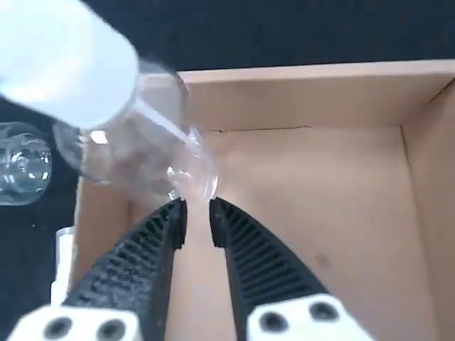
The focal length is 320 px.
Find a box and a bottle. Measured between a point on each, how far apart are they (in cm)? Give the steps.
Box: at (335, 154), depth ≈ 16.6 cm
Bottle: at (25, 158), depth ≈ 16.4 cm
Difference across the image ≈ 15.8 cm
Depth difference = 16.6 − 16.4 = 0.2 cm
Straight-line distance = √(difference across the image² + depth difference²) = √(15.8² + 0.2²) = 15.8 cm
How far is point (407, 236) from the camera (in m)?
0.15
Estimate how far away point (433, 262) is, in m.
0.15
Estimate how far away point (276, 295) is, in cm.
8.6
